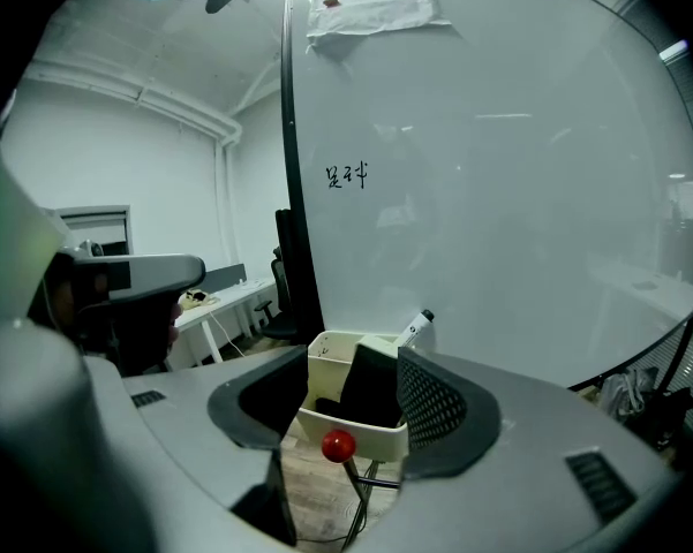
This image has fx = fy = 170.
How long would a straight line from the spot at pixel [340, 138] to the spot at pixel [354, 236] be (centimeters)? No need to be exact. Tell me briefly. Approximately 12 centimetres.
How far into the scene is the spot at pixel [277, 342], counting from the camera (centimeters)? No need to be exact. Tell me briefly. 236 centimetres from the camera.
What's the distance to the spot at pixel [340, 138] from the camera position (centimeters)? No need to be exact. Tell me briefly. Roughly 16 centimetres from the viewpoint.
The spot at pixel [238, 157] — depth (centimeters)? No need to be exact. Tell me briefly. 204 centimetres, roughly.
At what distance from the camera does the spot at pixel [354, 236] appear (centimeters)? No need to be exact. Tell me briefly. The depth is 19 centimetres.
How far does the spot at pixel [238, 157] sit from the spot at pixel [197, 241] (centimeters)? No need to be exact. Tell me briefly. About 140 centimetres, straight-line.
